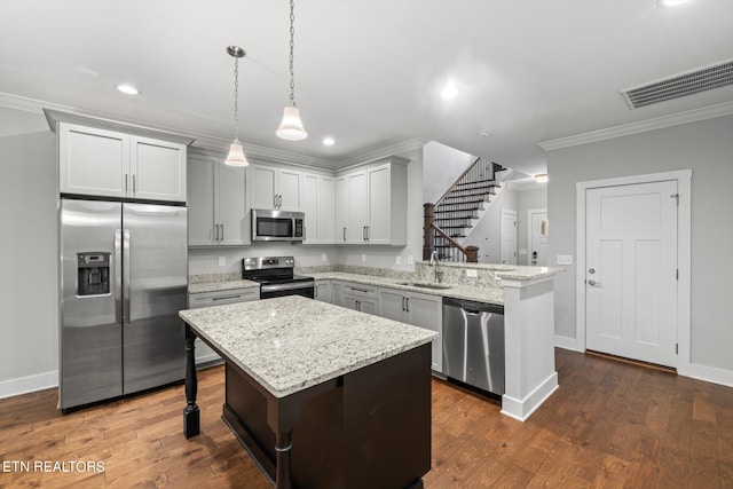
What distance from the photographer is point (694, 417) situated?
2486 mm

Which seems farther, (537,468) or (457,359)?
(457,359)

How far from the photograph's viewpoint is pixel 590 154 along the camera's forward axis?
385 centimetres

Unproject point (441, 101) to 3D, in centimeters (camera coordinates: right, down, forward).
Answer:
(69, -132, 293)

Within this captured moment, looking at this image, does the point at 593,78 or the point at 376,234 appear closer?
the point at 593,78

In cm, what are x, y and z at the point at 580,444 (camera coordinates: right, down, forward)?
(146, 137, 217)

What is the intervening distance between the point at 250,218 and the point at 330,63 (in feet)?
7.80

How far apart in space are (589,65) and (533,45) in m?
0.58

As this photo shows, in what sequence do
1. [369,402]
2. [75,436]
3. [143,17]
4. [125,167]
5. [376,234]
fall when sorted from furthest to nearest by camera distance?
1. [376,234]
2. [125,167]
3. [75,436]
4. [143,17]
5. [369,402]

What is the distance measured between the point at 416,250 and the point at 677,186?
2813mm

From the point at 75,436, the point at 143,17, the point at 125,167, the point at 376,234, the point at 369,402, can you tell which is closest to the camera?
the point at 369,402

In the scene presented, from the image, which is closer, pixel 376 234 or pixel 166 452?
pixel 166 452

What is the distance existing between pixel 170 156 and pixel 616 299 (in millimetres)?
5099

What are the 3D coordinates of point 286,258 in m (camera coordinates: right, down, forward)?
(-1.18, 0.20, 4.71)

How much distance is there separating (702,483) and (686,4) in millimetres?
2681

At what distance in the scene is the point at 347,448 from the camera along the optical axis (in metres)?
1.37

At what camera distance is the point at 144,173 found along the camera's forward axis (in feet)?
9.73

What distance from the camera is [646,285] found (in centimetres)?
351

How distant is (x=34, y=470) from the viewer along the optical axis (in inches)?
77.5

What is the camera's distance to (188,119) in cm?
336

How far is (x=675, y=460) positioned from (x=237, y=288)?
387 centimetres

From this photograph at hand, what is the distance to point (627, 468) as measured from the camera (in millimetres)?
1940

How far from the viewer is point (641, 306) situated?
3.54 metres
